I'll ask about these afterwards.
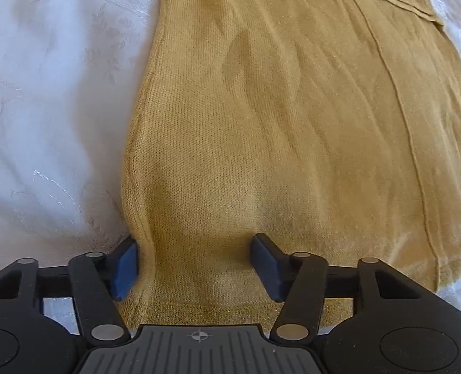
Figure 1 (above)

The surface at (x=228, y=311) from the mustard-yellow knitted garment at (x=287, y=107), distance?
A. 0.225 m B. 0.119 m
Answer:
B
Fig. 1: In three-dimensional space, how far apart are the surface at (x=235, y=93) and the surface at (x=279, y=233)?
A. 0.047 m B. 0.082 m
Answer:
B
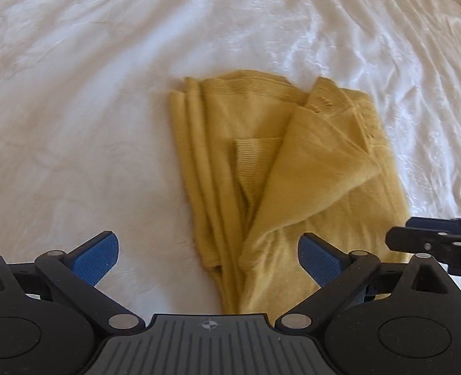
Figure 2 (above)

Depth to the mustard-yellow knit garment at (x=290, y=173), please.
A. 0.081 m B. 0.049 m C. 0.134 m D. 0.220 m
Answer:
D
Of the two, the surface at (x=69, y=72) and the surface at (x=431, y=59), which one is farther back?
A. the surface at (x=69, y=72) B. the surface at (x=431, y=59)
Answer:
B
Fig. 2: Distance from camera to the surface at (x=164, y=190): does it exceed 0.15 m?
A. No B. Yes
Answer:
B
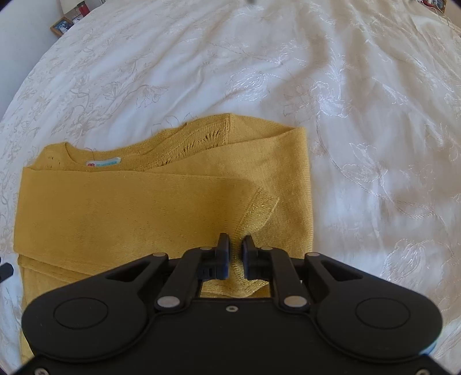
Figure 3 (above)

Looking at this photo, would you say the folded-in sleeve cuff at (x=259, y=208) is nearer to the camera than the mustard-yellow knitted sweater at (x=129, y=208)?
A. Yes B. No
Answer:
A
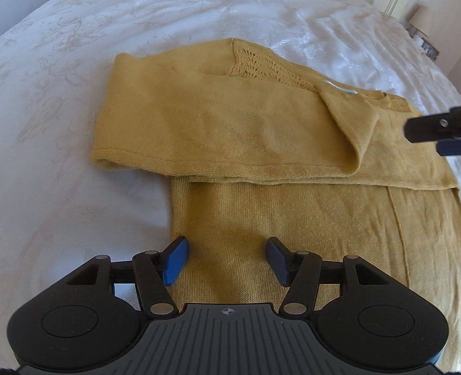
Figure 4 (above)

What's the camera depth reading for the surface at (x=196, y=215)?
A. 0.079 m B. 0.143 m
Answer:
B
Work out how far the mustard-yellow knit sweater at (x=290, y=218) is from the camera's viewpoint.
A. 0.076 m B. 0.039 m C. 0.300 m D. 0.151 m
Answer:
D
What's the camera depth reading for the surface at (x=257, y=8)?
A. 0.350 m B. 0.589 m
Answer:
A
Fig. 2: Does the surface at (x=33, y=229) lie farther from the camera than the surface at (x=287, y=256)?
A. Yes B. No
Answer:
B
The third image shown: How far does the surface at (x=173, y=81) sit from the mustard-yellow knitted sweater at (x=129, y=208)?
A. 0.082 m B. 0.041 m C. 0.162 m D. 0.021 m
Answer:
C
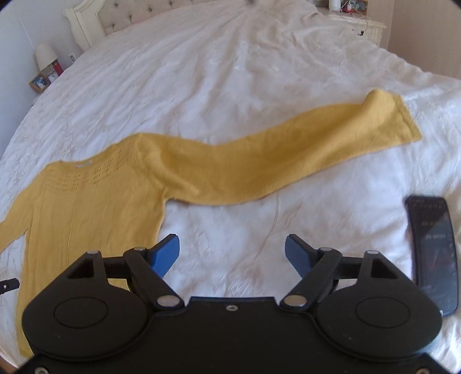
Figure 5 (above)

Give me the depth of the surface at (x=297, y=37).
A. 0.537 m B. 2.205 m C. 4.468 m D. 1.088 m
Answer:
A
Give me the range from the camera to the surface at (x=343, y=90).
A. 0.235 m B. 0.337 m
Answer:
B
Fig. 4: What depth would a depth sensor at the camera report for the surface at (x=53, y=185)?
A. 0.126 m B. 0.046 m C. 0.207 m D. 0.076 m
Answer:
A
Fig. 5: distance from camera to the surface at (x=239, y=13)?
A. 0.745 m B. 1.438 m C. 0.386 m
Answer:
A
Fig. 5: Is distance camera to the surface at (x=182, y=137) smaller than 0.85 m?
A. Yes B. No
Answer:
A
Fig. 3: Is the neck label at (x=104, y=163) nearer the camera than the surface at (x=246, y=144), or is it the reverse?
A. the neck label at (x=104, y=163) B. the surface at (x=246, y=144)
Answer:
B
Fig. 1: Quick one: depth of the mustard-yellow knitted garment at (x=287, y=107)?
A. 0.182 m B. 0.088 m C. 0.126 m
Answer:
A
